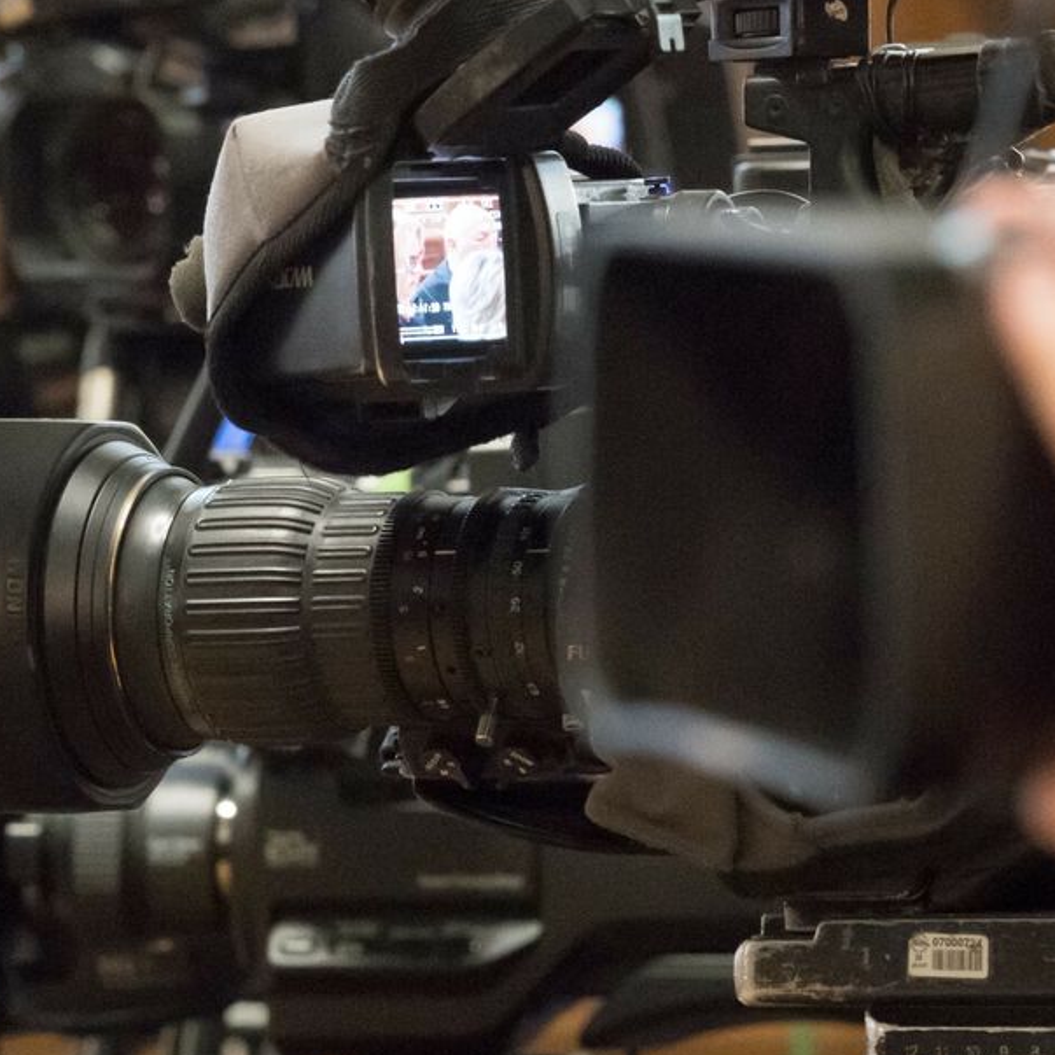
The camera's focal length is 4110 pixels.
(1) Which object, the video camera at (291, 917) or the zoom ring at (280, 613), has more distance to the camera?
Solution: video camera
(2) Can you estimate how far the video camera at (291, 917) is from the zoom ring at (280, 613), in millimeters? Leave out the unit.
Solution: 224
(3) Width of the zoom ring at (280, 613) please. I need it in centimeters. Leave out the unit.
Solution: 7.6
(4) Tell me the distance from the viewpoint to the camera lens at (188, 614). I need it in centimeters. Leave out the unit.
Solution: 120.0
